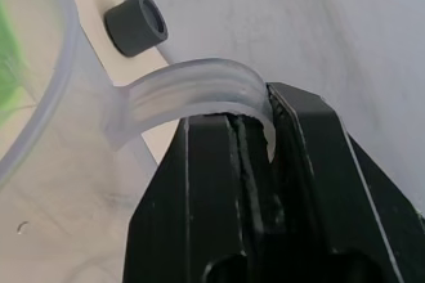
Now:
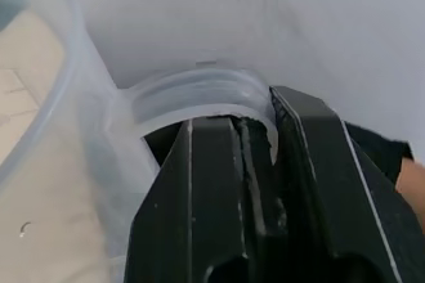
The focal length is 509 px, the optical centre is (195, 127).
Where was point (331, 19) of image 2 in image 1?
[410, 116]
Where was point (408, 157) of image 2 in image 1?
out of view
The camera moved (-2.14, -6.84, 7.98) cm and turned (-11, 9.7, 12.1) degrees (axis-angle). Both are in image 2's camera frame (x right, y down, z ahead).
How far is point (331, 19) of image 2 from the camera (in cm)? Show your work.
In image 1: (410, 116)
Lens distortion: small
Corrected for the turn = (410, 116) rotated by (11, -9.7, -12.1) degrees = (303, -15)
Parallax in y = -15 - 19 = -34 px
Pixels from centre = -15 - 127 = -142 px
Depth = (focal length * move down - pixels from centre * move ahead) / parallax = (509 * (-6.84) - (-142) * 7.98) / (-34) = (-3481.56 - (-1133.16)) / (-34) = -2348.4 / (-34) = 69.1 cm
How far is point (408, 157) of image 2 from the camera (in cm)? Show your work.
In image 1: out of view, so can't triangulate
Depth by eye ≈ 74.7 cm
